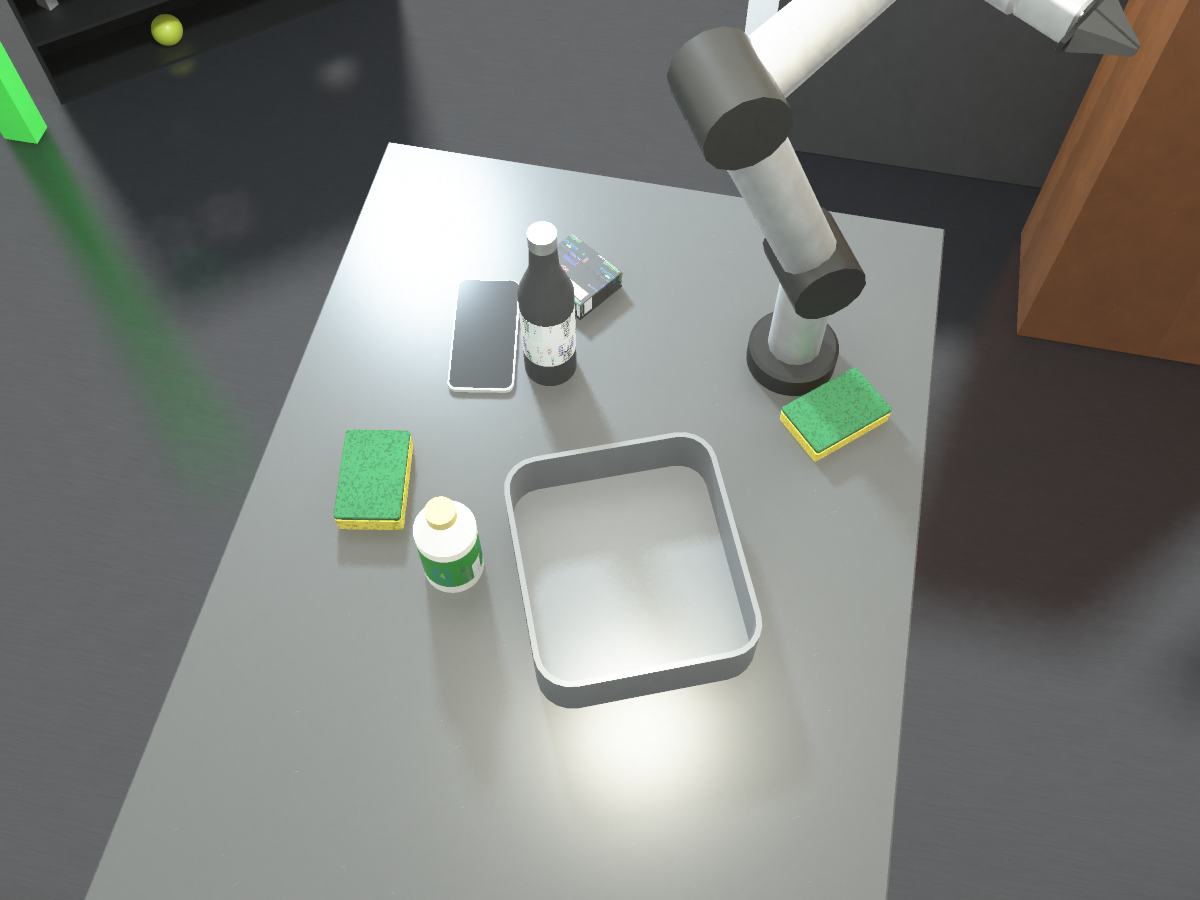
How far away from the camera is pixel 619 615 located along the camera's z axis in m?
1.23

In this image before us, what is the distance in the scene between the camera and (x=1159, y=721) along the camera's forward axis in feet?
6.56

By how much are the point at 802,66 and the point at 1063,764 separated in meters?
1.40

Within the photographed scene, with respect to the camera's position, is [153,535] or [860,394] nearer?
[860,394]

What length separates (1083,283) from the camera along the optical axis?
7.294ft

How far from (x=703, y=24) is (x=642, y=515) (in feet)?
6.26

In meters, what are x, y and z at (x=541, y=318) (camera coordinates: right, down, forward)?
(-0.061, -0.138, 1.256)

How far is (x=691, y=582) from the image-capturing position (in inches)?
48.95

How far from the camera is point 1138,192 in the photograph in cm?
200.8

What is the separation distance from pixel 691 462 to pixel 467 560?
0.27 m

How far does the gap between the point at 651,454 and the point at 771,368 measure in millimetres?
176

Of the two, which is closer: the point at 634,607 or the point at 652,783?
the point at 652,783

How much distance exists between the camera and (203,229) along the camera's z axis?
253.2 centimetres

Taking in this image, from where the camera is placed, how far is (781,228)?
43.85 inches

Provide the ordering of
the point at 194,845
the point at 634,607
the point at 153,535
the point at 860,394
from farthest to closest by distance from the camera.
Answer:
the point at 153,535, the point at 860,394, the point at 634,607, the point at 194,845

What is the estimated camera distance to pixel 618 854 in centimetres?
111.1

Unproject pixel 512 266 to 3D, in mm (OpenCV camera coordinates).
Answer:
(-106, -222, 1454)
